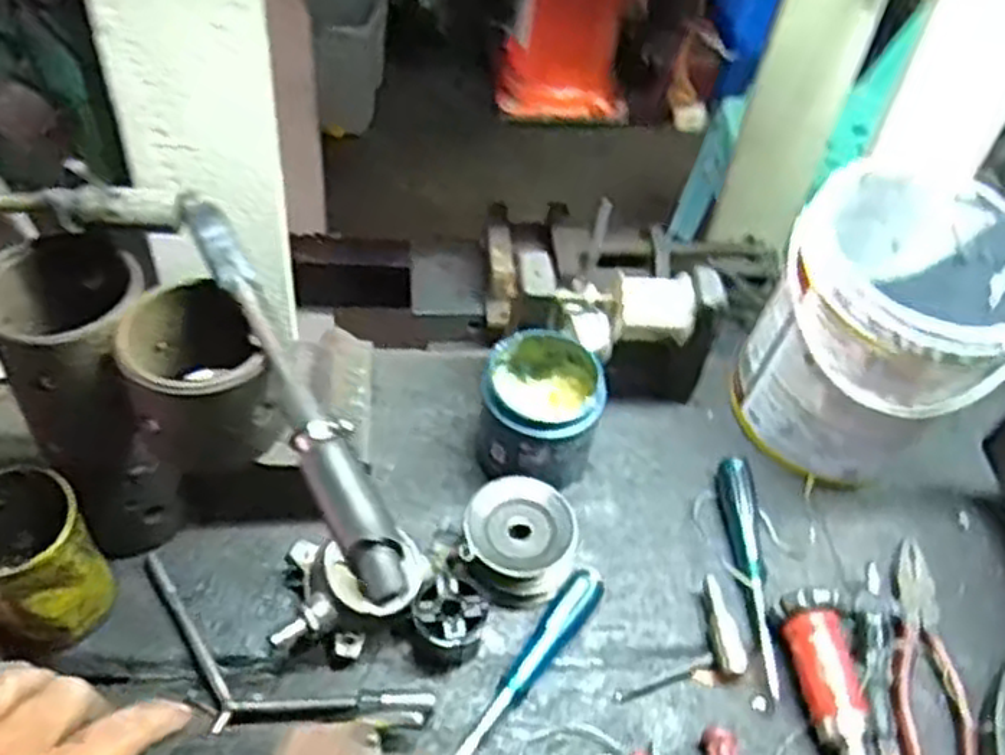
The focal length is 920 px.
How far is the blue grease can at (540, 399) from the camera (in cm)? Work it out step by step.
Opposite edges: (542, 328), (543, 482)
Real span parallel to the image plane ≈ 12.2 cm
Apparent span = sqrt((543 - 542)^2 + (482 - 328)^2) = 154 px
Depth = focal length * real span / apparent span = 920 * 12.2 / 154 = 72.9 cm
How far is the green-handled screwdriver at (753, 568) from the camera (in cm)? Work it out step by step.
Opposite edges: (728, 456), (770, 699)
Real span parallel to the image plane ≈ 18.5 cm
Apparent span = sqrt((770 - 728)^2 + (699 - 456)^2) = 247 px
Depth = focal length * real span / apparent span = 920 * 18.5 / 247 = 68.9 cm
